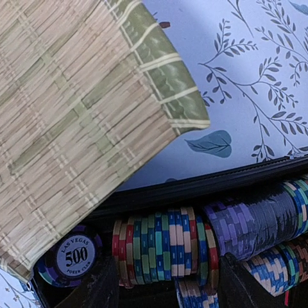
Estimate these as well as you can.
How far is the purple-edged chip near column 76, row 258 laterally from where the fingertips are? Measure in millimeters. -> Left 51 millimeters
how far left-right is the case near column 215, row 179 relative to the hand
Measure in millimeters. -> Right 26 millimeters
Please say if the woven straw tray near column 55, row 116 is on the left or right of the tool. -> Left
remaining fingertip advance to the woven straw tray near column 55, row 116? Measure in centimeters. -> Approx. 3.3 centimeters
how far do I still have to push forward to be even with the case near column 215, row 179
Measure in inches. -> Approx. 1.4 inches
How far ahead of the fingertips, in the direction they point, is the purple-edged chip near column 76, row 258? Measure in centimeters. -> Approx. 0.8 centimeters
